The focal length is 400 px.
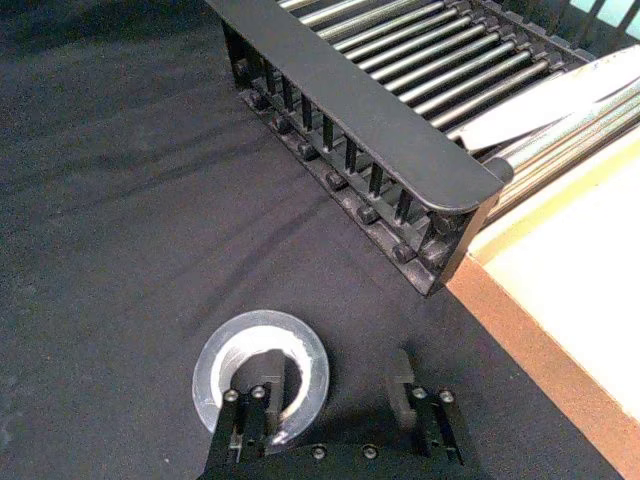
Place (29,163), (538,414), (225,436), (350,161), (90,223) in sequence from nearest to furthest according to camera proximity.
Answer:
(225,436) < (538,414) < (350,161) < (90,223) < (29,163)

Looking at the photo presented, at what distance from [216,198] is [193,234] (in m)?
0.030

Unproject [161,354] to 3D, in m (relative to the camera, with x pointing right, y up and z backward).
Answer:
(-0.083, -0.056, -0.201)

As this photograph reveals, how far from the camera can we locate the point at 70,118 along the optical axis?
30.1 cm

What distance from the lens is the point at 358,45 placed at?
32.9 centimetres

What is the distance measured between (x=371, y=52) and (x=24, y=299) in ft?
0.983

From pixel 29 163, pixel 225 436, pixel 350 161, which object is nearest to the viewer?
pixel 225 436

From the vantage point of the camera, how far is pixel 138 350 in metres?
0.202

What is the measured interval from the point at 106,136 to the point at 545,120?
0.286m

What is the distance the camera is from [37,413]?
0.187m

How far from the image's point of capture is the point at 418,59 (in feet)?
1.011

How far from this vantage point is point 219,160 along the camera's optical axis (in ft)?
0.893

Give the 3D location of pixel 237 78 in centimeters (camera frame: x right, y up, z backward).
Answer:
(-6.6, 12.9, -30.3)

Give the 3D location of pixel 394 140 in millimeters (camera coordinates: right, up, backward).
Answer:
(28, 41, -155)

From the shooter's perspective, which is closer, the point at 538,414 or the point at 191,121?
the point at 538,414

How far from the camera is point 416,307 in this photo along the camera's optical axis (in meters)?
0.211

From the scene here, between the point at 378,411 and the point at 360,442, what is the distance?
0.016m

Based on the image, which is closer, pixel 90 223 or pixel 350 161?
pixel 350 161

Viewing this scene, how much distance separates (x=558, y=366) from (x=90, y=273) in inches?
9.71

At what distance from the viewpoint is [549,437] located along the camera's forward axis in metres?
0.175

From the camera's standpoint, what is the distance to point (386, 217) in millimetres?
220

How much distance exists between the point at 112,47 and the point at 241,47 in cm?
15.3
